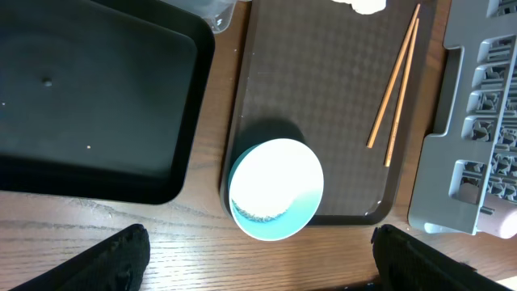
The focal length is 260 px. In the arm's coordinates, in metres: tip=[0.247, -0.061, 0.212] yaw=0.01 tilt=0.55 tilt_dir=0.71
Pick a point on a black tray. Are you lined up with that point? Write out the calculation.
Black tray: pixel (321, 49)
Spot straight below the gripper: (177, 155)
Gap right in the image ≈ 0.188 m
Gap up in the image ≈ 0.133 m
Image right, in the arm's axes = (cos(yaw), sin(yaw)) = (cos(0.01), sin(0.01)) = (1.000, 0.010)
Image up, in the arm's axes = (-sin(yaw), cos(yaw)) = (-0.010, 1.000)
Move = gap right × image right + gap up × image up = 0.188 × (1.000, 0.010) + 0.133 × (-0.010, 1.000) = (0.187, 0.135) m
Target = tip + move = (0.247, -0.061) + (0.187, 0.135) = (0.434, 0.074) m
Length of the move = √(0.187² + 0.135²) = 0.231 m
Lined up (within 0.02 m)? 0.231 ≥ 0.02, so no
